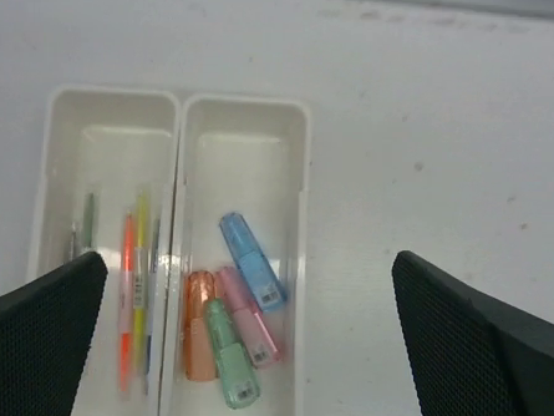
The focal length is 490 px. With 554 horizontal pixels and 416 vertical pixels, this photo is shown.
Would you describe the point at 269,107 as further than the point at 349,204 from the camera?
No

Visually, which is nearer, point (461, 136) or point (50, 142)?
point (50, 142)

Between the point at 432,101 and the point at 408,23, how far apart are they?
81mm

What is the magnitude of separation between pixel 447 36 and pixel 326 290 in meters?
0.268

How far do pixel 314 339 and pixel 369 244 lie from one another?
0.093 meters

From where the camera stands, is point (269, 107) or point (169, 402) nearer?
point (169, 402)

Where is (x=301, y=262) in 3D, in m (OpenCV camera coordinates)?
(0.018, 0.039, 0.353)

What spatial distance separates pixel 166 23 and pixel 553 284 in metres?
0.418

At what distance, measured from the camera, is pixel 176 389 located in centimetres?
34.8

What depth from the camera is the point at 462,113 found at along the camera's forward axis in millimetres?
449

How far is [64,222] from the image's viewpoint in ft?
1.241

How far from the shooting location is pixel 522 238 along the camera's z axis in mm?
434

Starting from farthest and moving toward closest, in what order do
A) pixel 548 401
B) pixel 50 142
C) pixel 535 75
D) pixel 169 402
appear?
pixel 535 75, pixel 50 142, pixel 169 402, pixel 548 401

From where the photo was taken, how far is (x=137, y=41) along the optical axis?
1.420 ft

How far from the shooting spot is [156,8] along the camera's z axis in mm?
440

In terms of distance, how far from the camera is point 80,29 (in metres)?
0.430

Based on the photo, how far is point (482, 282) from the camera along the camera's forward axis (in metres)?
0.424

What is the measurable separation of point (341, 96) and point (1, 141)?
298 mm

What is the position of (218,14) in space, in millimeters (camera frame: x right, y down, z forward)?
(-54, -179, 445)

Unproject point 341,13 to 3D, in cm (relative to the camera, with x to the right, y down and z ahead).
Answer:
(6.1, -18.4, 45.7)

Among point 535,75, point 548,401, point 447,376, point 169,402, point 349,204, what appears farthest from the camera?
point 535,75

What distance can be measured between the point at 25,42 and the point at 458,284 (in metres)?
0.438

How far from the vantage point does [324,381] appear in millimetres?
398
